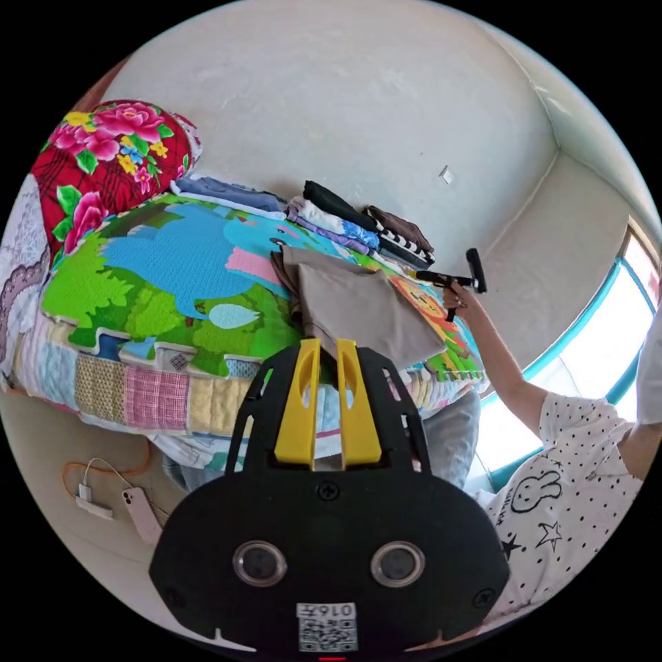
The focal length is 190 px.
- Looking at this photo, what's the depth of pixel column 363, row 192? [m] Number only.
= 1.034
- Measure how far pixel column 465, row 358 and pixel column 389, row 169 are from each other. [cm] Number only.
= 118.8
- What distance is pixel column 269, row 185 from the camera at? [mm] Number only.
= 869
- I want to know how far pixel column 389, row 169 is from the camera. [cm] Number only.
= 92.6
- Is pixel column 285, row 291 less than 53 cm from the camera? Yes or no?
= Yes.
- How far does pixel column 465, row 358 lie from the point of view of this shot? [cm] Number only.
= 65.7
